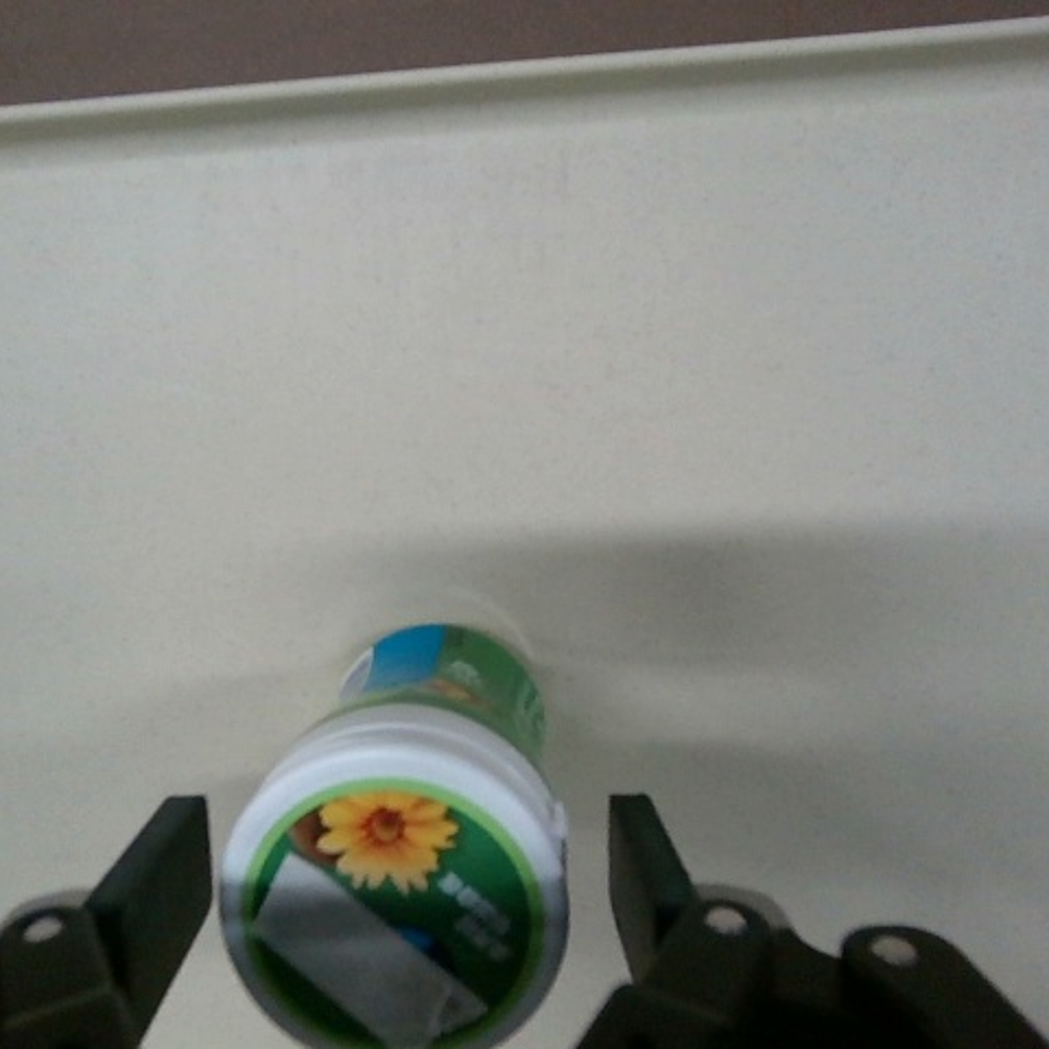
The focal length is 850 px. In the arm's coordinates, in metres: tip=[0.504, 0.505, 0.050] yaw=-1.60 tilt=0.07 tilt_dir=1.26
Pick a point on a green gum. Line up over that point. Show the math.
Green gum: pixel (403, 873)
Where the gripper would land: (411, 815)
Gap right in the picture ≈ 0.003 m
Gap up in the picture ≈ 0.005 m, after correcting for the viewing angle (in raw pixels, the point is below the landing spot)
Picture right, in the arm's axes = (cos(yaw), sin(yaw)) = (cos(-1.60), sin(-1.60)) = (-0.029, -1.000)
Picture up, in the arm's axes = (-sin(yaw), cos(yaw)) = (1.000, -0.029)
Move = gap right × picture right + gap up × picture up = 0.003 × (-0.029, -1.000) + 0.005 × (1.000, -0.029) = (0.005, -0.003) m
New position = tip + move = (0.504, 0.505) + (0.005, -0.003) = (0.509, 0.502) m
Distance to move = √(0.005² + (-0.003)²) = 0.006 m
Lined up before moving (within 0.02 m)? 0.006 < 0.02, so yes
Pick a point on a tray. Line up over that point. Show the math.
Tray: pixel (84, 396)
Where the gripper would land: (411, 815)
Gap right in the picture ≈ -0.086 m
Gap up in the picture ≈ 0.081 m
Picture right, in the arm's axes = (cos(yaw), sin(yaw)) = (cos(-1.60), sin(-1.60)) = (-0.029, -1.000)
Picture up, in the arm's axes = (-sin(yaw), cos(yaw)) = (1.000, -0.029)
Move = gap right × picture right + gap up × picture up = -0.086 × (-0.029, -1.000) + 0.081 × (1.000, -0.029) = (0.083, 0.084) m
New position = tip + move = (0.504, 0.505) + (0.083, 0.084) = (0.587, 0.589) m
Distance to move = √(0.083² + 0.084²) = 0.118 m
Lined up before moving (within 0.02 m)? 0.118 ≥ 0.02, so no
